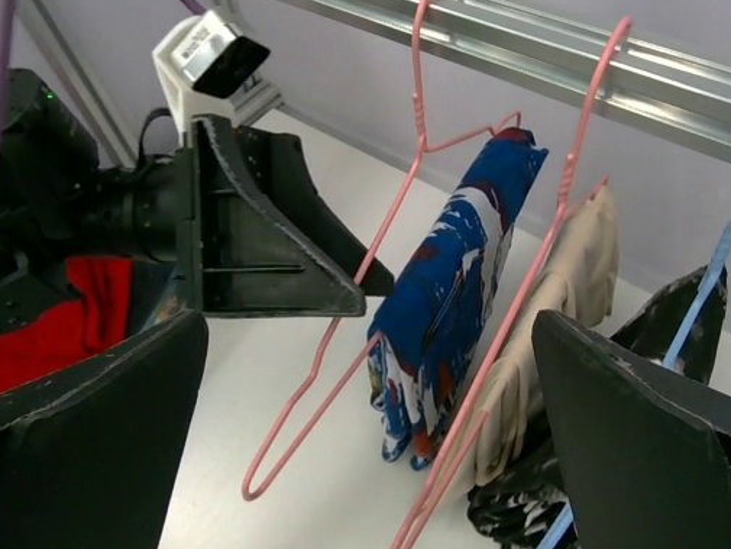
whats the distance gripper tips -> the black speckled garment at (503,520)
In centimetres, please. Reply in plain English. About 37.5 centimetres straight-line.
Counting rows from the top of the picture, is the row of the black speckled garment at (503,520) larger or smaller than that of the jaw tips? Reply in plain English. The row number is larger for the black speckled garment at (503,520).
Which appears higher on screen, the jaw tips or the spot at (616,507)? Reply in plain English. The jaw tips are higher in the frame.
